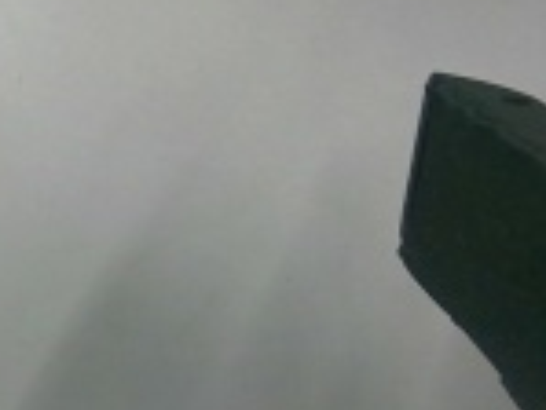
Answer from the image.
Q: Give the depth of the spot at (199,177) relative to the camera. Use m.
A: It's about 0.140 m away.
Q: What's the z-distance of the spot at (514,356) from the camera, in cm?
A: The camera is 9.5 cm from the spot at (514,356).
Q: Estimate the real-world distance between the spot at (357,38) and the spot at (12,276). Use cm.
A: Close to 7.8 cm.
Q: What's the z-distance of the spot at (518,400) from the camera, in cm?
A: About 9.5 cm from the camera.
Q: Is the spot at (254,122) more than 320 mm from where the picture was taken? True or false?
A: False.
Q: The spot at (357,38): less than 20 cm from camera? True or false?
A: True.
